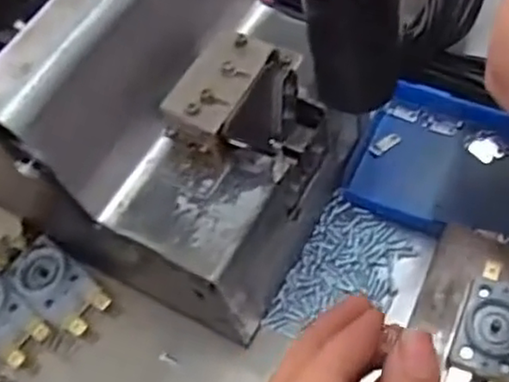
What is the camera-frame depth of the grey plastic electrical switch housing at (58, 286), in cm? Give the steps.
Opposite edges: (14, 260), (88, 327)
Actual size parallel to the image plane: about 4.6 cm
Apparent size = sqrt((88 - 14)^2 + (327 - 260)^2) = 100 px
Focal length: about 670 px
Depth = focal length * actual size / apparent size = 670 * 4.6 / 100 = 30.8 cm
